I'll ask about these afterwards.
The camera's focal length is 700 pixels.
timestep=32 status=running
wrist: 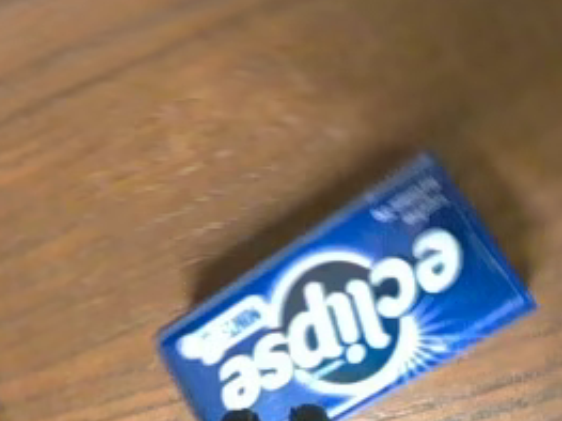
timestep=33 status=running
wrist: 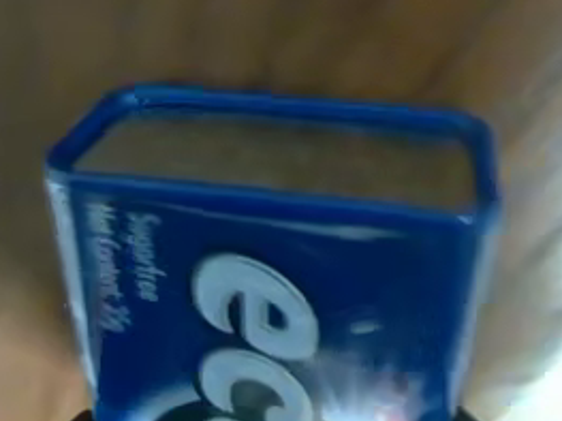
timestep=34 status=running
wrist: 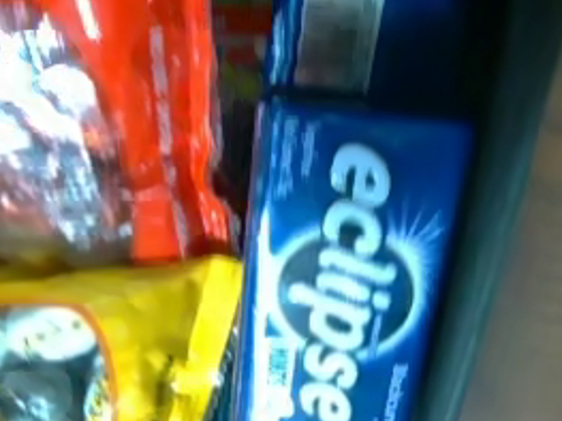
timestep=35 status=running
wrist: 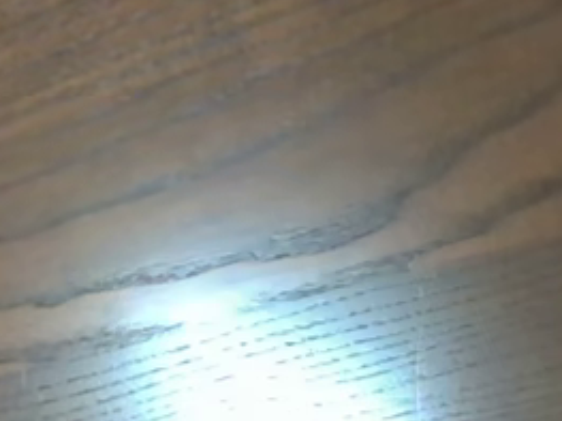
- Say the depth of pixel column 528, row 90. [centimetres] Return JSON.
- {"result_cm": 19.1}
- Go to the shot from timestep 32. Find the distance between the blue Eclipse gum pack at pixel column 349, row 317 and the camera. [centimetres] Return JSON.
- {"result_cm": 14.8}
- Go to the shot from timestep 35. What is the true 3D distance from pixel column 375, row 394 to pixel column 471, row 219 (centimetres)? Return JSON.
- {"result_cm": 6.7}
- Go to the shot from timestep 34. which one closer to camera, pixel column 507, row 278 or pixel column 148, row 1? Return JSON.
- {"result": "pixel column 148, row 1"}
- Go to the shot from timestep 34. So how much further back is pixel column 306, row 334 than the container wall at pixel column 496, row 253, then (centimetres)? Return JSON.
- {"result_cm": 2.3}
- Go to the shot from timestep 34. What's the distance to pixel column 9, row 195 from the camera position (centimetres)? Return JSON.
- {"result_cm": 15.1}
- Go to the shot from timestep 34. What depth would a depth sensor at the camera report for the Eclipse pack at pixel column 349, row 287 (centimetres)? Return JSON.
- {"result_cm": 13.6}
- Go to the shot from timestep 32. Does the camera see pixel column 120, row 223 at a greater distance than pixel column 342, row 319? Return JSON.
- {"result": true}
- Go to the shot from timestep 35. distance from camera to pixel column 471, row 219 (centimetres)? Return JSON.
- {"result_cm": 20.5}
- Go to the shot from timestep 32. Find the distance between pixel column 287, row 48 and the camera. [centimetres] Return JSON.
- {"result_cm": 17.3}
